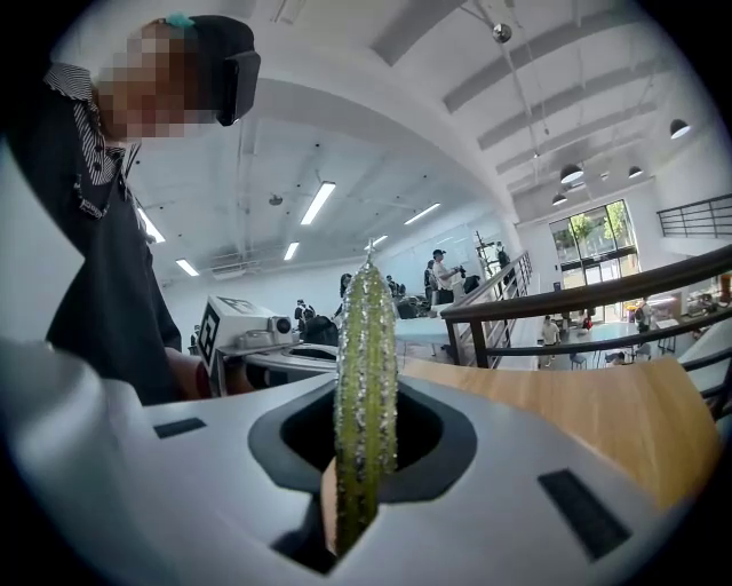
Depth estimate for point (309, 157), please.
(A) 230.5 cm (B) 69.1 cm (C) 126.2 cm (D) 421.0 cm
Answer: A
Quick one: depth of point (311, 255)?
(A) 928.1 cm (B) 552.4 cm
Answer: B
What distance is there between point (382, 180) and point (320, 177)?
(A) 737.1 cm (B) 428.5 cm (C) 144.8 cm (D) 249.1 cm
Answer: C
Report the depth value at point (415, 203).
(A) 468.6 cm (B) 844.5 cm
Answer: A
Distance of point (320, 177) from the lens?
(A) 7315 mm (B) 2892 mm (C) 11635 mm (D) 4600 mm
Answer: B
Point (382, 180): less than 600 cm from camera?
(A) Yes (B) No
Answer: A
